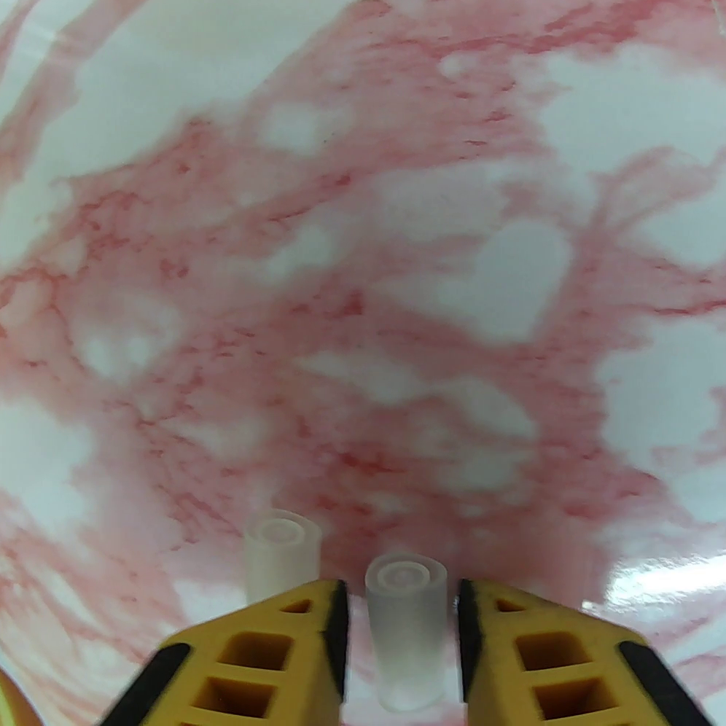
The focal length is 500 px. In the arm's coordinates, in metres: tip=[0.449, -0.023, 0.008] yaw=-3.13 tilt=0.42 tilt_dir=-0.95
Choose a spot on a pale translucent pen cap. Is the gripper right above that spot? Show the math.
Pale translucent pen cap: at (404, 634)
Going straight down, the gripper lands at: (375, 583)
Error right in the image ≈ 0.007 m
Error up in the image ≈ -0.009 m
Image right, in the arm's axes = (cos(yaw), sin(yaw)) = (cos(-3.13), sin(-3.13)) = (-1.000, -0.012)
Image up, in the arm's axes = (-sin(yaw), cos(yaw)) = (0.012, -1.000)
Move = error right · image right + error up · image up = 0.007 · (-1.000, -0.012) + (-0.009) · (0.012, -1.000) = (-0.007, 0.009) m
New position = tip + move = (0.449, -0.023) + (-0.007, 0.009) = (0.442, -0.014) m
Distance to move = √((-0.007)² + 0.009²) = 0.011 m
Lined up (within 0.02 m)? 0.011 < 0.02, so yes
